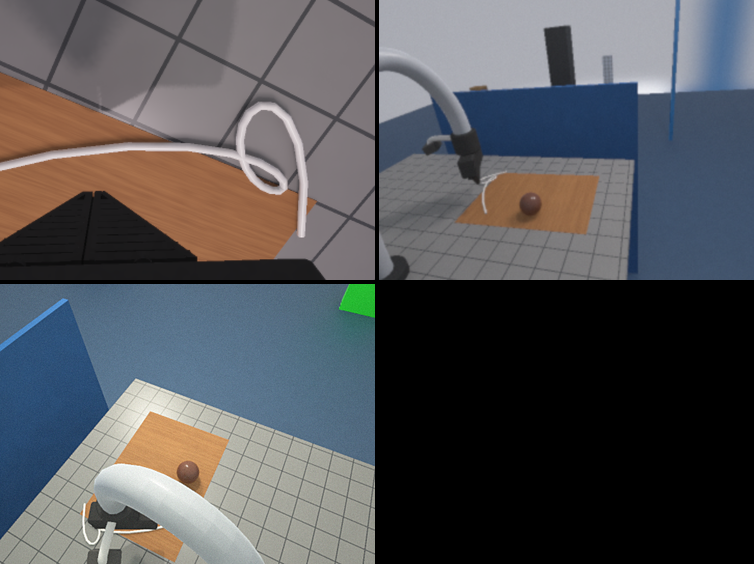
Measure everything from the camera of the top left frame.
Query: Distance of the spot at (53, 107) from the lens?
Result: 16.2 cm
Query: Roughly how much farther back than the spot at (323, 132) is the spot at (374, 255)?
Result: 5.7 cm
Query: The spot at (374, 255) and the spot at (13, 129): distance?
Result: 25.9 cm
